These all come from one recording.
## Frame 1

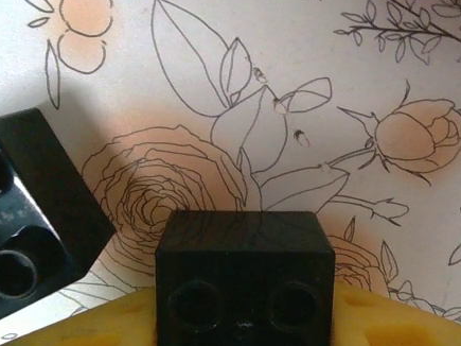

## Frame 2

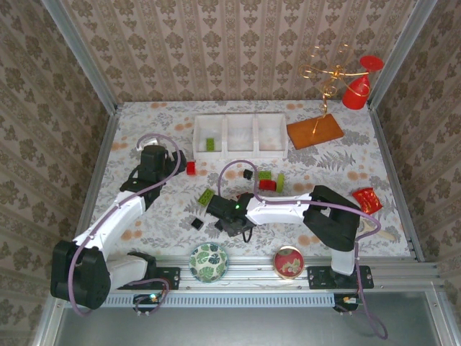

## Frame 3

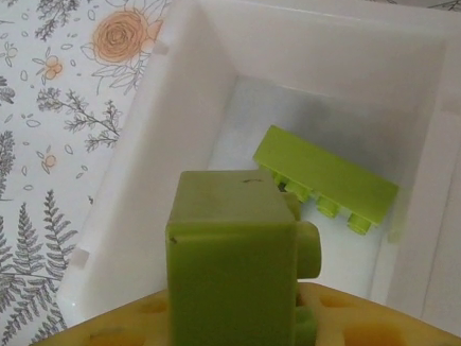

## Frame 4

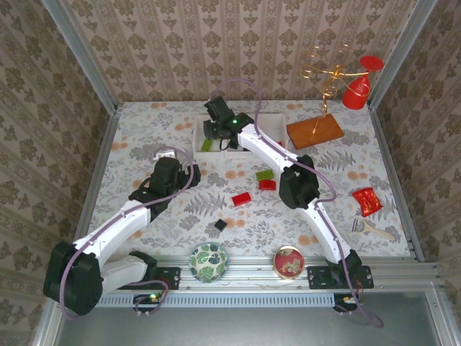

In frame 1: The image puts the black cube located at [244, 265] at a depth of 72 mm.
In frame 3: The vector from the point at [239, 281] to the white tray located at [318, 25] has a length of 125 mm.
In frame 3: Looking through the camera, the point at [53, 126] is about 271 mm away.
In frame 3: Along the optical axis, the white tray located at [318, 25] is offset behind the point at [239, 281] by 94 mm.
